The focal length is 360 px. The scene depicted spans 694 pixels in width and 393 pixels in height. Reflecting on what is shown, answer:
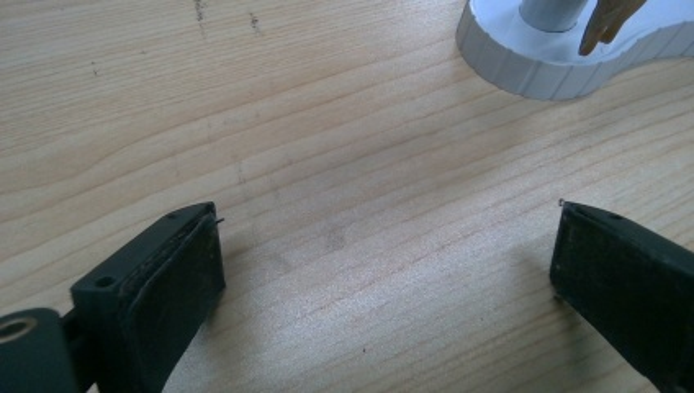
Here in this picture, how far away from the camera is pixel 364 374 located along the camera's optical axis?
0.085 metres

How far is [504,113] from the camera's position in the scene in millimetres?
120

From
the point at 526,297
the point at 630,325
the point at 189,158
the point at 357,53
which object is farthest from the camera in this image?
the point at 357,53

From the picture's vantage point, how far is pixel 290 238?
0.101 meters

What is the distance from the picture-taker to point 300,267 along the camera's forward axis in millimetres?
97

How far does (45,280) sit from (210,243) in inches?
2.18

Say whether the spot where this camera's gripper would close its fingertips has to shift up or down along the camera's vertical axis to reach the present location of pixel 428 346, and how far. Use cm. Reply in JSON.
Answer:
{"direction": "down", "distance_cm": 3.0}

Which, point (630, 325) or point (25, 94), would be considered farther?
point (25, 94)

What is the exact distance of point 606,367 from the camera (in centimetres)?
8.5

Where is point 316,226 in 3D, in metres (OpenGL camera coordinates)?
(-0.009, -0.009, -0.102)

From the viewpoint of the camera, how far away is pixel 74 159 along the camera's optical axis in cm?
11.3

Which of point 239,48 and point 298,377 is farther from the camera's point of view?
point 239,48

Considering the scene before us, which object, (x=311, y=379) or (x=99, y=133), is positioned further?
(x=99, y=133)

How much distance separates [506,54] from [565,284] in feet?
0.246

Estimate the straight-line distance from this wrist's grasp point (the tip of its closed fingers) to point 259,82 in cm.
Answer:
6.5

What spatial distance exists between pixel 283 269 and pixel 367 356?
3.1cm

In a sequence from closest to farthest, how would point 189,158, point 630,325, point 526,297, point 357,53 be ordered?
point 630,325 → point 526,297 → point 189,158 → point 357,53

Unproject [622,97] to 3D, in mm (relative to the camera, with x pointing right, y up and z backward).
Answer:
(96, 35, -123)

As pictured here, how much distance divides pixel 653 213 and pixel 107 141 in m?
0.171

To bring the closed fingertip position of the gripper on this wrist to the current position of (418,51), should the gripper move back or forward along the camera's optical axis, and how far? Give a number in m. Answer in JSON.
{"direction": "forward", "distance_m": 0.021}

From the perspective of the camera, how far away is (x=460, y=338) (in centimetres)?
8.8

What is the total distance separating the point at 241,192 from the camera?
0.107 meters

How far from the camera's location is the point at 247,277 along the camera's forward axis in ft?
0.314

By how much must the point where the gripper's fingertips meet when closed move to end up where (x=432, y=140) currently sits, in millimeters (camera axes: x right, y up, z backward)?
(18, 26, -2)

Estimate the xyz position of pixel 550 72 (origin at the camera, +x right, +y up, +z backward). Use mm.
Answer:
(66, 40, -114)

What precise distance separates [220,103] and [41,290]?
7.4 cm

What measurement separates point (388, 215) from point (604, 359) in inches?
2.51
